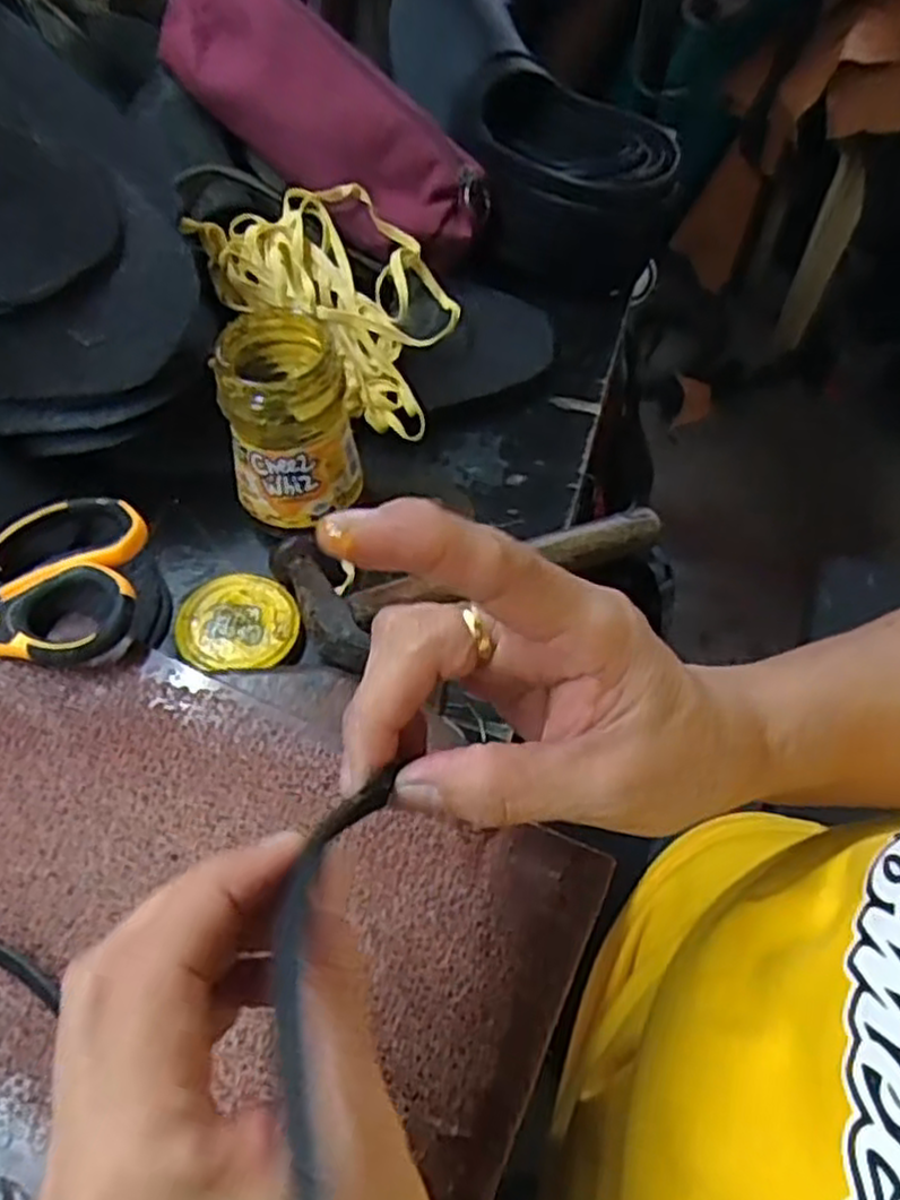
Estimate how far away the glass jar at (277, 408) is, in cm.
40.7
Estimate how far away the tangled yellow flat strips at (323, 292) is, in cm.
46.5
